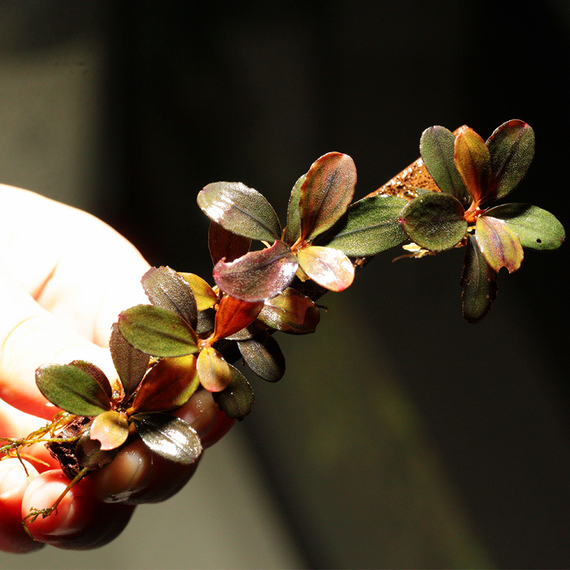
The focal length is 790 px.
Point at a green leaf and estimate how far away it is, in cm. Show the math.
Pixel: (370, 226)
Opposite edges: (335, 249), (407, 203)
Size in the image = √((407 - 335)² + (249 - 203)²) = 85 px
Actual size ≈ 1.8 cm
Depth = focal length × actual size / size in the image = 790 × 1.8 / 85 = 16.7 cm
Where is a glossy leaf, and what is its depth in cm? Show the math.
Pixel: (325, 193)
Opposite edges: (306, 239), (343, 154)
Size in the image = √((343 - 306)² + (239 - 154)²) = 93 px
Actual size ≈ 1.9 cm
Depth = focal length × actual size / size in the image = 790 × 1.9 / 93 = 16.1 cm
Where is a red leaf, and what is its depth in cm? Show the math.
Pixel: (234, 315)
Opposite edges: (211, 340), (261, 301)
Size in the image = √((261 - 211)² + (340 - 301)²) = 63 px
Actual size ≈ 1.3 cm
Depth = focal length × actual size / size in the image = 790 × 1.3 / 63 = 16.3 cm
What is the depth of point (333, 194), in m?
0.16
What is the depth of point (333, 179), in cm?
16.3
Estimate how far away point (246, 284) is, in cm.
15.2
